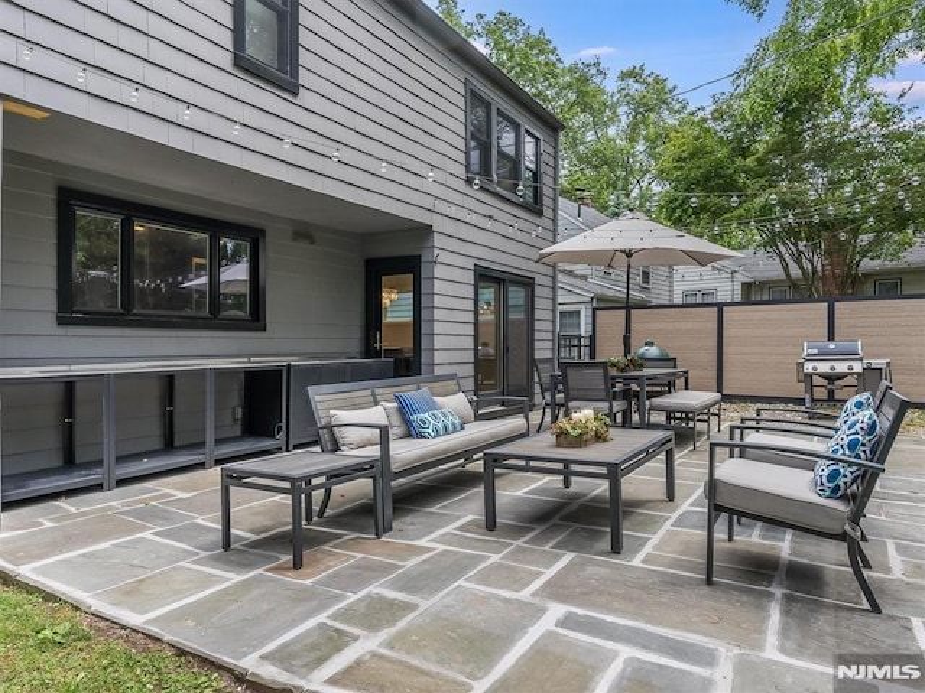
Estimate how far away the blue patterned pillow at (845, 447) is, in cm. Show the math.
Edge pixels: (873, 410), (823, 497)
True size ≈ 44.5 cm
Apparent size = sqrt((873 - 823)^2 + (497 - 410)^2) = 100 px
Focal length ≈ 590 px
Depth = focal length * true size / apparent size = 590 * 44.5 / 100 = 262.6 cm
